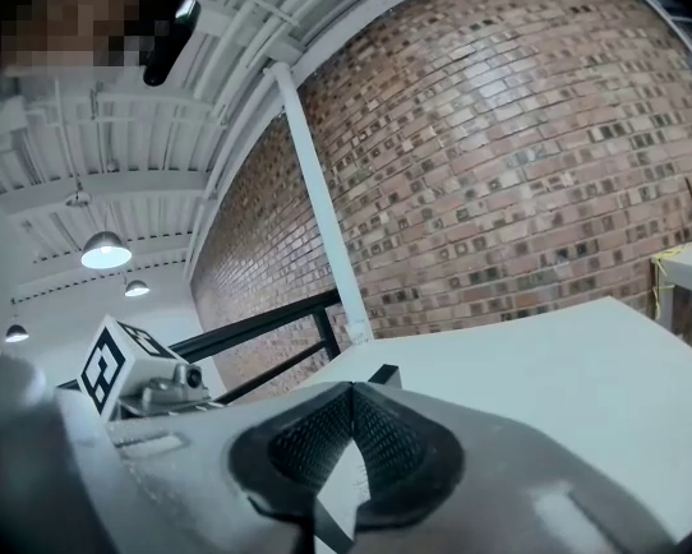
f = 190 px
Input: How far from the camera would you say the spot at (496, 400) is? Round it.
Output: 20 cm
Input: Would you say the spot at (443, 286) sits under 100 cm away from the camera? (Y/N)
Output: Y
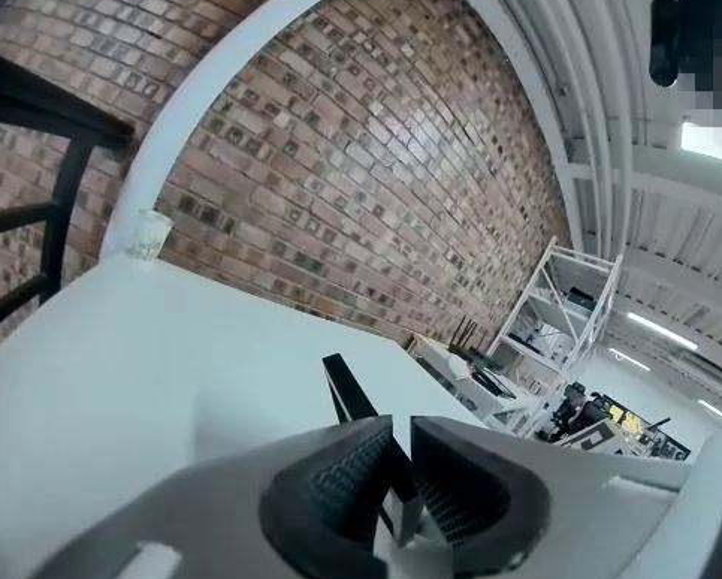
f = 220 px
Input: How far from the camera would you say the spot at (498, 410) is? Round it.
Output: 70 cm
Input: Would you say the spot at (498, 409) sits under 130 cm away from the camera? (Y/N)
Output: Y
